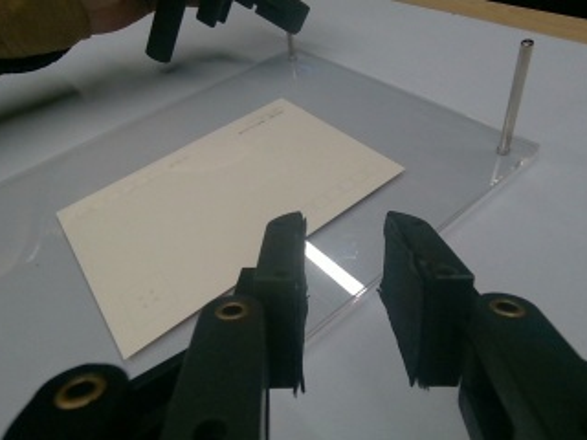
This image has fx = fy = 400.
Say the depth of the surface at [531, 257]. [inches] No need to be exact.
around 7 in
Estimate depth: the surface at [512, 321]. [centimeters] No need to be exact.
around 6 cm
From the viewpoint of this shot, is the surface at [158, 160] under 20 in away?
yes
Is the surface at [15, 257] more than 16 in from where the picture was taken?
no
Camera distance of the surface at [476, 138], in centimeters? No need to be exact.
around 26 cm
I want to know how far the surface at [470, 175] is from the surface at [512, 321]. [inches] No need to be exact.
around 7 in
